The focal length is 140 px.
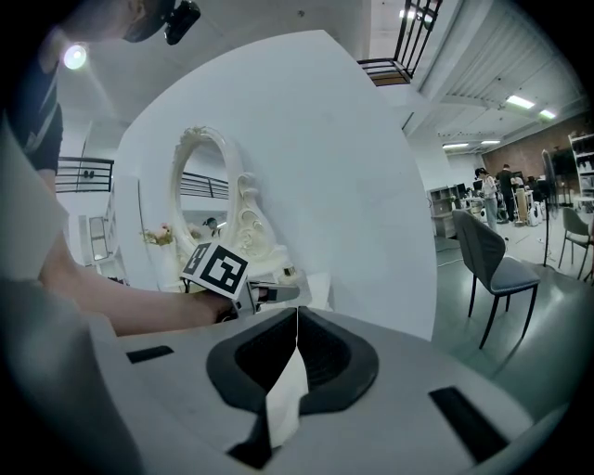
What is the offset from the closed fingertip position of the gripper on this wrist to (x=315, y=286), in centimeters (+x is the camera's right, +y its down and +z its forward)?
(5.8, 9.2, 29.5)

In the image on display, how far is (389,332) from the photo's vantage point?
62 mm

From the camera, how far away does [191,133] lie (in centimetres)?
49.9

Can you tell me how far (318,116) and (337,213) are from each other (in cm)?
37.5

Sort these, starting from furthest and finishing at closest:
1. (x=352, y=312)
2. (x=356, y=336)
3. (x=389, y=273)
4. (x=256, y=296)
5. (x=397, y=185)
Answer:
(x=352, y=312) → (x=389, y=273) → (x=397, y=185) → (x=256, y=296) → (x=356, y=336)

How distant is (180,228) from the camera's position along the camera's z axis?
63.8cm

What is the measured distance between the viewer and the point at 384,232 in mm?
421

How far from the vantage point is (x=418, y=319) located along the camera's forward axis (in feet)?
1.346

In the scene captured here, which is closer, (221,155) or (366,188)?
(366,188)

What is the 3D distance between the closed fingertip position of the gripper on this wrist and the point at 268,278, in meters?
0.273

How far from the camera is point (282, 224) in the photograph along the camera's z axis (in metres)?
0.513

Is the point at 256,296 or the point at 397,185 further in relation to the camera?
the point at 397,185

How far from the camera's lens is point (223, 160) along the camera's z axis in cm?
56.6

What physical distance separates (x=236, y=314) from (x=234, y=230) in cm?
39.4

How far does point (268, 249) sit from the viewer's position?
478 mm

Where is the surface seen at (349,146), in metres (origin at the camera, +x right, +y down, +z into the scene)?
(0.175, -0.311, 0.414)

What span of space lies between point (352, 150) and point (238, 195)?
42.7cm

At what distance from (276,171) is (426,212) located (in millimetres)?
555

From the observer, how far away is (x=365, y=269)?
452mm

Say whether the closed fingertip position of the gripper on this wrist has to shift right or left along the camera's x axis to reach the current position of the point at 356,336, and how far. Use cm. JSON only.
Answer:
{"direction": "right", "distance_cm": 3.8}

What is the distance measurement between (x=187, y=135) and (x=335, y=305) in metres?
1.052

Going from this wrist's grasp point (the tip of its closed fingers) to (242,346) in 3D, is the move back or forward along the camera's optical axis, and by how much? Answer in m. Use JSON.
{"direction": "back", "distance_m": 0.052}

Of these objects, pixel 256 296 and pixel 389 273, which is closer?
pixel 256 296

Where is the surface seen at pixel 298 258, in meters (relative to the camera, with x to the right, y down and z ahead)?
(0.001, 0.078, 0.511)

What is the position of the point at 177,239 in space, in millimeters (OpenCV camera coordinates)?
(-651, 14, 624)

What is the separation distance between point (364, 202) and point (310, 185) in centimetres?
19.1

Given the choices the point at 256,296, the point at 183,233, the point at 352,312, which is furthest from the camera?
the point at 183,233
